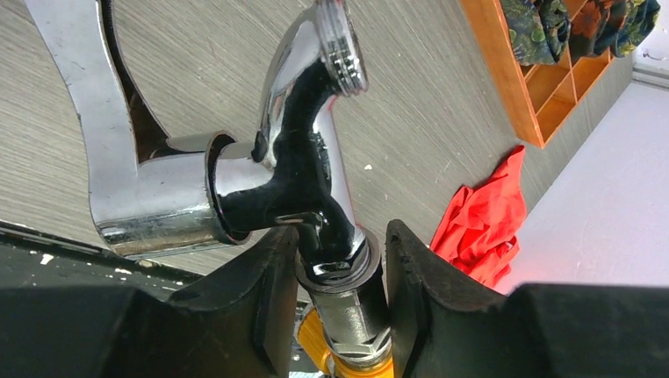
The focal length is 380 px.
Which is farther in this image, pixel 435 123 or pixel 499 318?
pixel 435 123

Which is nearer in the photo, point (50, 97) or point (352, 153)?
point (50, 97)

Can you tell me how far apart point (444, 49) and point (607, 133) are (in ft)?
1.93

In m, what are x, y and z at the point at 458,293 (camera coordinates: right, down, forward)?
(0.025, 0.021, 0.076)

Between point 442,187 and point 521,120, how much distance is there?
0.503ft

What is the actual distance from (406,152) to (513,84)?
16.7cm

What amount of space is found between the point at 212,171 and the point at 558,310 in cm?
8.5

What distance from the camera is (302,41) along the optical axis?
86 mm

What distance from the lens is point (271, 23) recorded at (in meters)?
0.30

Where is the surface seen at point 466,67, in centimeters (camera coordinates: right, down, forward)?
(16.4, -15.0, 46.2)

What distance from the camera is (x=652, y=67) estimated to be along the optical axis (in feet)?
2.49

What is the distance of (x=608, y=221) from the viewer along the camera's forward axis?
73.2 centimetres

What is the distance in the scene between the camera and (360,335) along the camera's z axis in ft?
0.41

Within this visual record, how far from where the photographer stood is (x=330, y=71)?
0.09 meters

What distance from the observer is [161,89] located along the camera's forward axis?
0.928 feet

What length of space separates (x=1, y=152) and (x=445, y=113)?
43.4 centimetres

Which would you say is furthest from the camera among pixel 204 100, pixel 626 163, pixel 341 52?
pixel 626 163

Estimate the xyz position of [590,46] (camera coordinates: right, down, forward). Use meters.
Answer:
(0.321, -0.178, 0.459)

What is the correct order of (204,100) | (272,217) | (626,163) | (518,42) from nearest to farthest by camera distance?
(272,217)
(204,100)
(518,42)
(626,163)

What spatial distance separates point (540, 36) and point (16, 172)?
48.4 cm

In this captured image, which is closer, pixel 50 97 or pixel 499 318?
pixel 499 318

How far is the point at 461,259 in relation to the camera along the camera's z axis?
0.66 metres

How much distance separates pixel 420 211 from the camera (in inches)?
21.96
